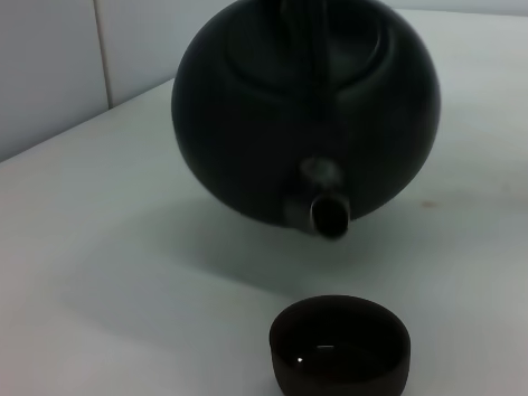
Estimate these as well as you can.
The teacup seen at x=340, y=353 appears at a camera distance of 27.5 cm.
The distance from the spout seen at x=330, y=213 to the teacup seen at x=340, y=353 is 5.7 cm.
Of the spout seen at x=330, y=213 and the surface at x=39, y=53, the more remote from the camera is the surface at x=39, y=53.
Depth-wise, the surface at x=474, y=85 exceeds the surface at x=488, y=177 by 14.6 cm.
